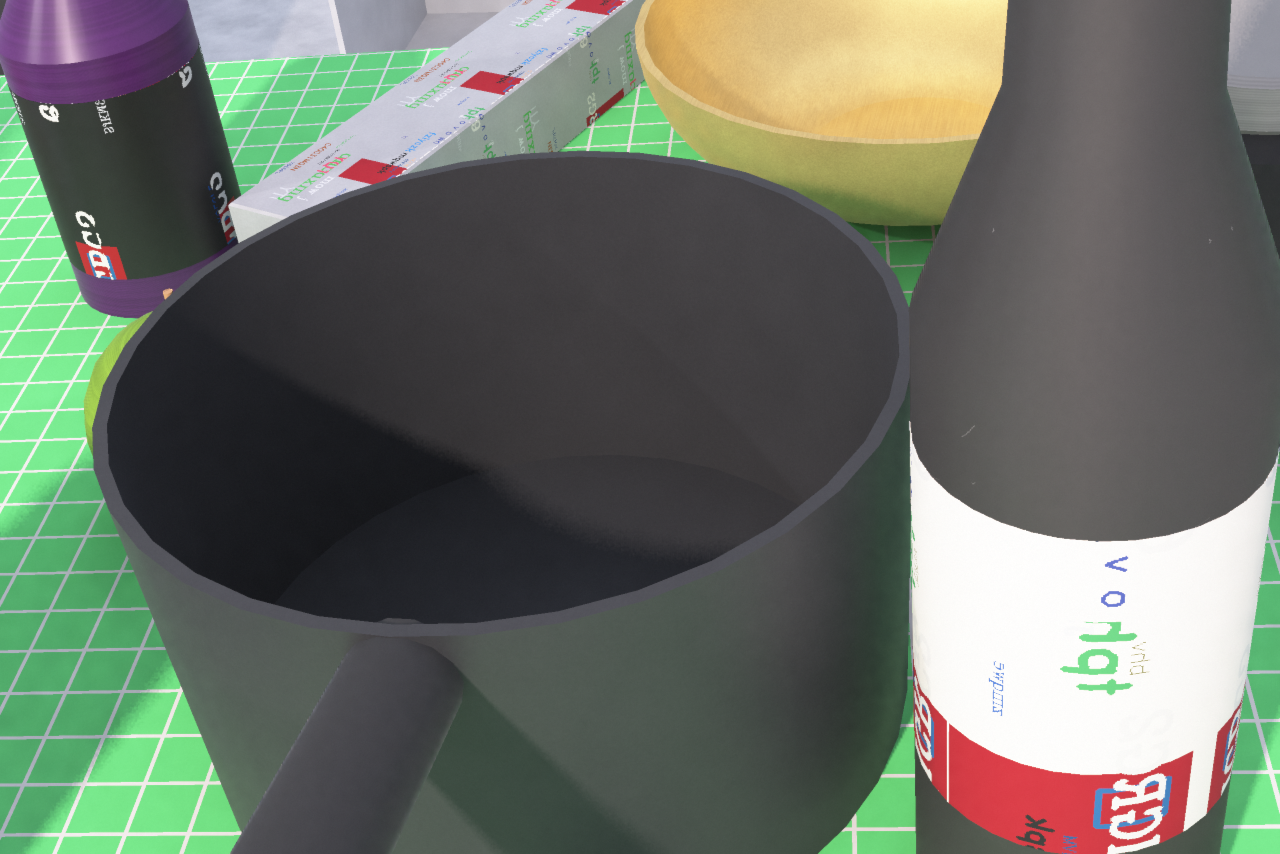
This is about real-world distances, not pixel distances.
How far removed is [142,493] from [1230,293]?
23.0cm

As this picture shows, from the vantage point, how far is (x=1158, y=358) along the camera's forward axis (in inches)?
10.09

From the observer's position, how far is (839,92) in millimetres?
637

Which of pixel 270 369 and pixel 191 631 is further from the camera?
pixel 270 369

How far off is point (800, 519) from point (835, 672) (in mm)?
46

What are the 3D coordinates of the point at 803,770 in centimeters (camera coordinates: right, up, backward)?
(3.3, -6.9, -35.4)

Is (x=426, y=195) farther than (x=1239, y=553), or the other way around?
(x=426, y=195)

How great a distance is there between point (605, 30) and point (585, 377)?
215 millimetres

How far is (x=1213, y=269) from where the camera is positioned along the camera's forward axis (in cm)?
25.5

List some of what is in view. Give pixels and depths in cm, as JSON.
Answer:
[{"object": "pot", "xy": [526, 476], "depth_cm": 48.1}]

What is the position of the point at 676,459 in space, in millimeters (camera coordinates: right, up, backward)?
(10, -9, -479)

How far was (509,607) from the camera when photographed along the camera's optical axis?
17.31 inches

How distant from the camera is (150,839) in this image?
39.7cm

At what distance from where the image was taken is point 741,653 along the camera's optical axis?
32.2 centimetres

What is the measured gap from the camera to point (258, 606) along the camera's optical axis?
312mm

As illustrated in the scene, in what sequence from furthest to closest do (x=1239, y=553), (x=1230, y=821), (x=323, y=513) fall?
(x=323, y=513) > (x=1230, y=821) > (x=1239, y=553)

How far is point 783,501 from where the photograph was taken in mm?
461

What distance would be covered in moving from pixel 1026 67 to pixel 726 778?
153mm
